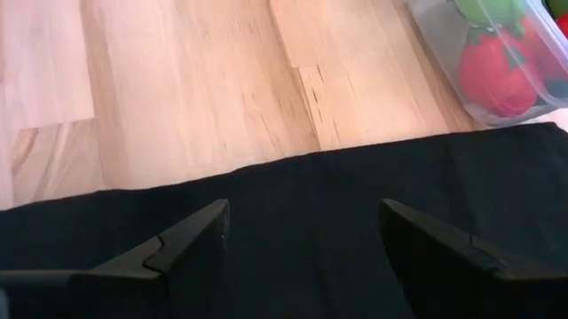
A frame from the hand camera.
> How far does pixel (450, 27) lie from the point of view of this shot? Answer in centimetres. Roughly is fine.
21 centimetres.
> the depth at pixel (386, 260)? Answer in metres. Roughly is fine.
0.18 metres.
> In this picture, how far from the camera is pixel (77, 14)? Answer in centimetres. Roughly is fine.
20 centimetres.
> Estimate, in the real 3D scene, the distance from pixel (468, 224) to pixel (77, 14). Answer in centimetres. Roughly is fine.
31 centimetres.
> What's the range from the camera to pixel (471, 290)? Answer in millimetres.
64 millimetres.
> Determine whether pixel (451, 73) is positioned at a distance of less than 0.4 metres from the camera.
Yep.
